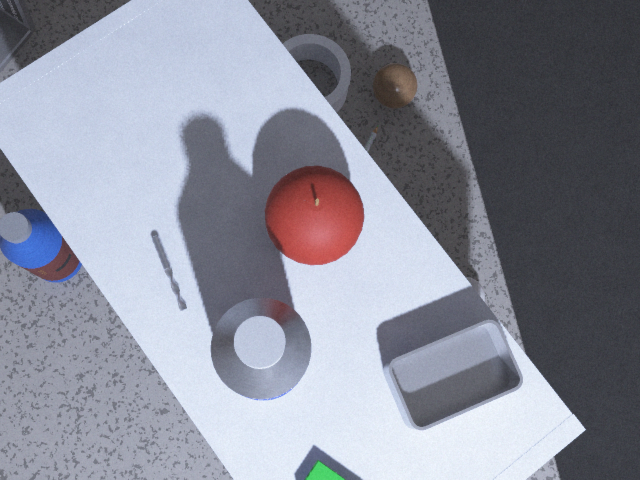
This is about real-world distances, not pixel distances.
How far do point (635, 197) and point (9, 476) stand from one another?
1569 mm

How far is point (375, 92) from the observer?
1.01 metres

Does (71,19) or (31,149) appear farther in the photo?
(71,19)

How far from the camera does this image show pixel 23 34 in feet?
3.35

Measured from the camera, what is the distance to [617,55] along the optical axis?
2.02 m

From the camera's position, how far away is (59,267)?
2.989 ft

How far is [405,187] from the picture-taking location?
3.344 feet

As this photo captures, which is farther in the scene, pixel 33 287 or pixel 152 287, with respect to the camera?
pixel 33 287

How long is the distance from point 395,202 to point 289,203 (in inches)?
4.33

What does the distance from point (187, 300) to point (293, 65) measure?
0.21 meters

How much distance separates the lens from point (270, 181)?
64.3cm

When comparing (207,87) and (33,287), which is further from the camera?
(33,287)

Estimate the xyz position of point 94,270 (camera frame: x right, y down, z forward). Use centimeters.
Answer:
(-17.5, 2.4, 62.1)

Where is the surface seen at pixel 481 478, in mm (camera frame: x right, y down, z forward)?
(122, 180, 604)

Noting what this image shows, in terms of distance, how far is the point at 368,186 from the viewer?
647mm

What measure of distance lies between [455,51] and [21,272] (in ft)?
4.42

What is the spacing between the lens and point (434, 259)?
0.64 metres
